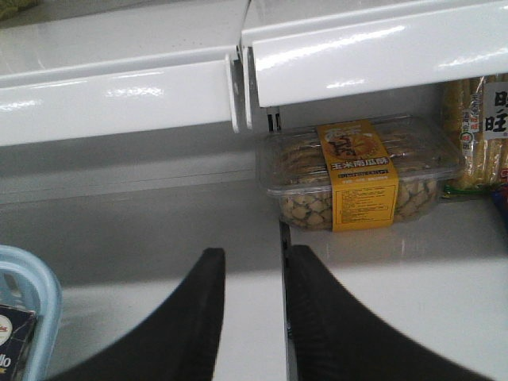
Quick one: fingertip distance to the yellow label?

35.7 cm

